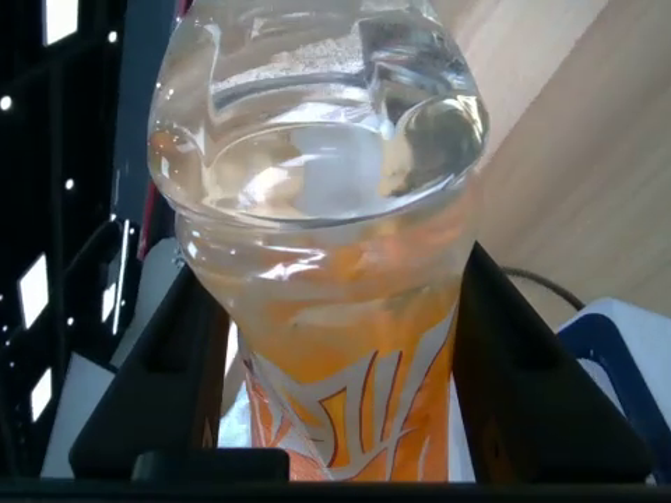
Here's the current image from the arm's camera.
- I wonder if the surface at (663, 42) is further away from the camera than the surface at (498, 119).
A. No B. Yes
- A
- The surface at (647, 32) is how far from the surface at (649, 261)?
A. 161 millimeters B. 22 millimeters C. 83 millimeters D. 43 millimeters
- A
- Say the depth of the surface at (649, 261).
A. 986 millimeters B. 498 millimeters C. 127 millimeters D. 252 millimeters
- D
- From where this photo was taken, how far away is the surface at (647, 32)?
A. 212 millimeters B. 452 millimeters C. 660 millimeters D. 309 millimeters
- D
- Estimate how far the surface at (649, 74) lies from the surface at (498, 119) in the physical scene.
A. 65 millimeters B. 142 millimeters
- B
